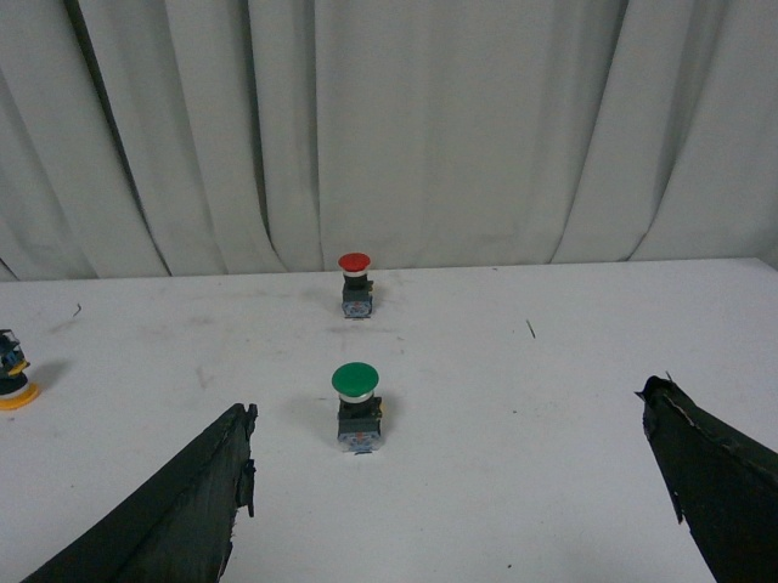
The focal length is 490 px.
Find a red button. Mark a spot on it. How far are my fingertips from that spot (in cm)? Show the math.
Where the fingertips would meet: pixel (427, 405), depth ≈ 10.0 cm
Red button: pixel (353, 261), depth ≈ 57.5 cm
Ahead = object depth − fingertip depth = 57.5 − 10.0 = 47.5 cm
Right of the fingertips ≈ -5.1 cm
Down from the fingertips ≈ -6.5 cm
Straight-line distance = √(ahead² + right² + down²) = √(47.5² + (-5.1)² + (-6.5)²) = 48.2 cm
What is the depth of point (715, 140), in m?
0.584
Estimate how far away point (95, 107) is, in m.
0.559
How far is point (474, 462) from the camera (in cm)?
41.1
